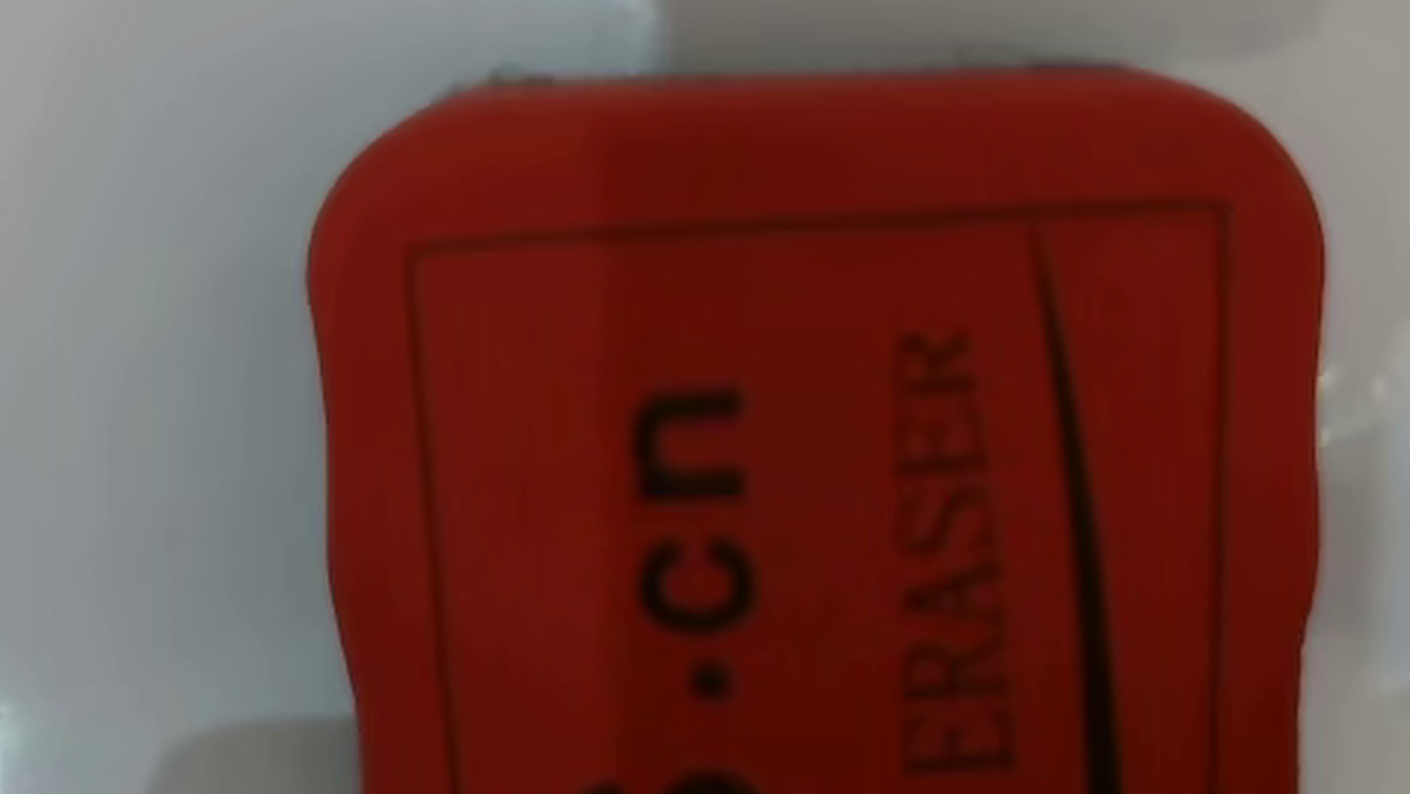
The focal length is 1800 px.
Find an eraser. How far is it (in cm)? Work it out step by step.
Position in the image: (819, 511)
Opposite edges: (339, 614), (1307, 614)
Size in the image = 1307 − 339 = 968 px
Real size ≈ 5.7 cm
Distance = focal length × real size / size in the image = 1800 × 5.7 / 968 = 10.6 cm
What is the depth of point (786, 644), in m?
0.107
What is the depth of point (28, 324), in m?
0.117
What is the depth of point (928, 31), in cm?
11.9
